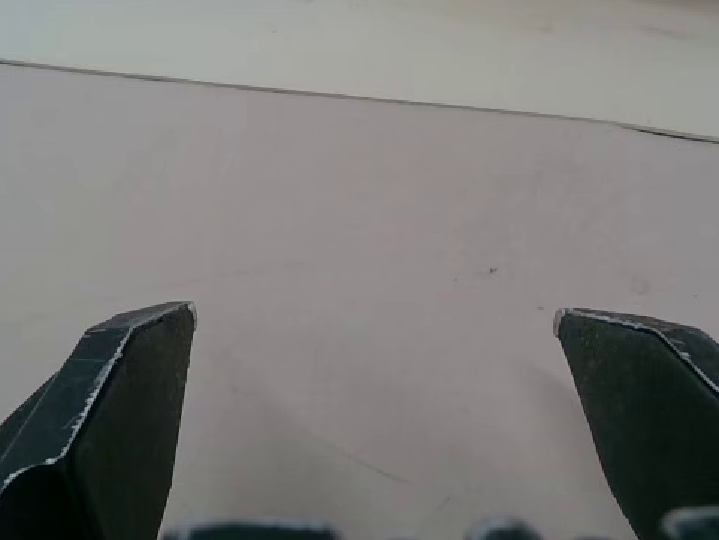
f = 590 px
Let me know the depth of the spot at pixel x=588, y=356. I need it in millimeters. 94
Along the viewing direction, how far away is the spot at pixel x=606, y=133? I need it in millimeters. 205
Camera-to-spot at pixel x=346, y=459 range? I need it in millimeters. 118
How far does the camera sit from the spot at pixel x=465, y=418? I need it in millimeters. 125
